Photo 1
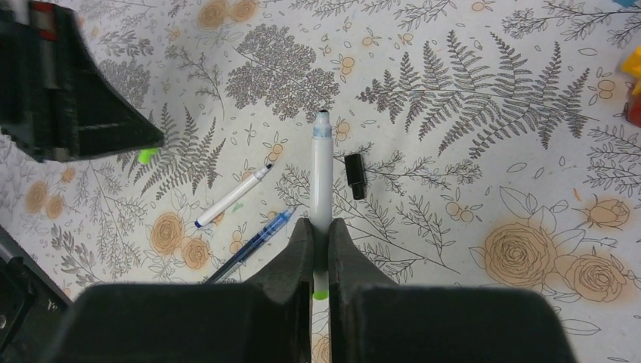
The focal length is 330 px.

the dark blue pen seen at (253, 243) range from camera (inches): 10.4
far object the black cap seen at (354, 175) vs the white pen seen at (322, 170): black cap
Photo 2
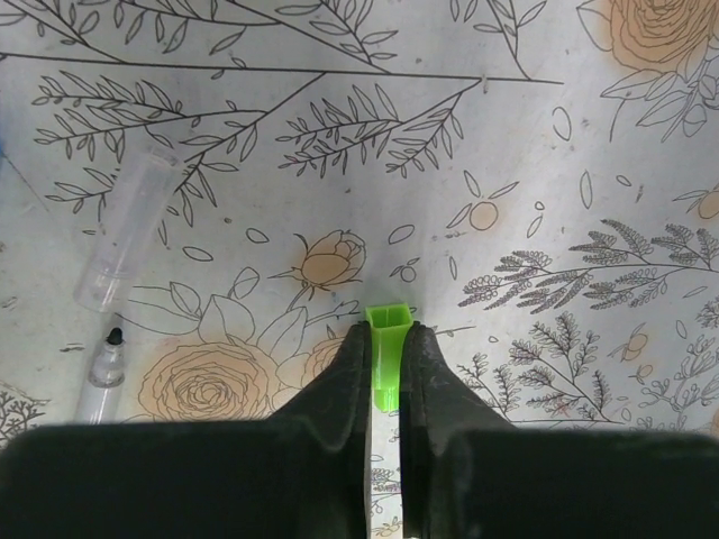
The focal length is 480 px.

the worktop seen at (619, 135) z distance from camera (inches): 5.4
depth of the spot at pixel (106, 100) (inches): 4.2
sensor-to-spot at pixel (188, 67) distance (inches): 4.2
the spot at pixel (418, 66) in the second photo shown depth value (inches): 4.6
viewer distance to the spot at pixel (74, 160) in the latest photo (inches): 4.4
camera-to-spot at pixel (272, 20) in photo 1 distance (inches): 12.7
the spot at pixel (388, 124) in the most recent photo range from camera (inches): 4.8
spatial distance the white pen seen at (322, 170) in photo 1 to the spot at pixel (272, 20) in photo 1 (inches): 10.0
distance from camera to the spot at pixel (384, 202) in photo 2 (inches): 5.2
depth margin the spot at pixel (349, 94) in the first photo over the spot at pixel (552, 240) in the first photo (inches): 2.8
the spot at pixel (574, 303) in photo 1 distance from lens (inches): 7.5
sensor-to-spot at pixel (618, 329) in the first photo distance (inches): 7.2
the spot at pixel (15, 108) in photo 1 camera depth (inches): 7.9
